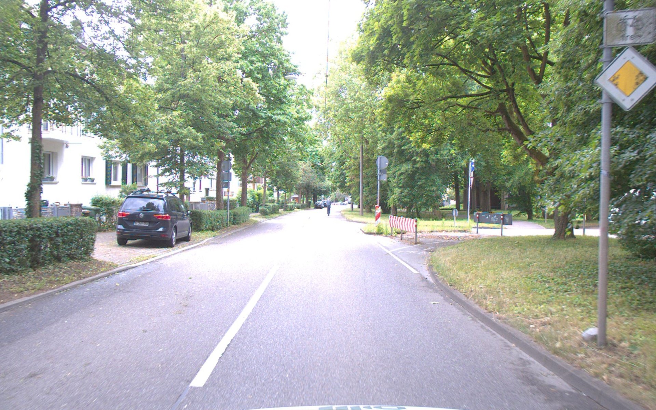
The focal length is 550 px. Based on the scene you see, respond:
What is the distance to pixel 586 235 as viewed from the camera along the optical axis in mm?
20473

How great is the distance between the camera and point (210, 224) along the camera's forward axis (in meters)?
24.5

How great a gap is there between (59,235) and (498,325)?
28.2ft

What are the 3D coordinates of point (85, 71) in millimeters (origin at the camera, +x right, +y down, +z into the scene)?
(-5688, -2849, 12637)

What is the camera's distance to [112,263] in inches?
499

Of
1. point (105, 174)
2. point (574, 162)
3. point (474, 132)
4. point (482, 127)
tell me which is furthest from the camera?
point (105, 174)

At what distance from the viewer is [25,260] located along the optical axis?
9.88 metres

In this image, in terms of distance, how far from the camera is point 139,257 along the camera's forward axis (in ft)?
48.4

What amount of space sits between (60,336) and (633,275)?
8.62m

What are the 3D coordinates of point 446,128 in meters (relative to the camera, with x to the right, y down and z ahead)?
(4.86, -3.01, 23.82)

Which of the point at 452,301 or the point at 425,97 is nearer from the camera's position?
the point at 452,301

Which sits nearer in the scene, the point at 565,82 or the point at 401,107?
the point at 565,82

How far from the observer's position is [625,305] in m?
6.86

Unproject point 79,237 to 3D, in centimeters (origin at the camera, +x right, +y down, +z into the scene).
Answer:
(-535, 72, 1163)

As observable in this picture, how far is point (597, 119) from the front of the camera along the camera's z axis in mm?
8622

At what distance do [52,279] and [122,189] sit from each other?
24946 mm

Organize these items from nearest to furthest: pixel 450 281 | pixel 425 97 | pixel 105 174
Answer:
pixel 450 281
pixel 425 97
pixel 105 174

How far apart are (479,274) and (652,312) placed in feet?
12.5

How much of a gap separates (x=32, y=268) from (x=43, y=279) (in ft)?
1.68

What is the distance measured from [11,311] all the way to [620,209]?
824 centimetres

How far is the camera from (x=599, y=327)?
544 cm

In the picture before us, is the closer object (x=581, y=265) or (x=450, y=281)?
(x=450, y=281)

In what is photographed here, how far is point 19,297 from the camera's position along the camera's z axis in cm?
822
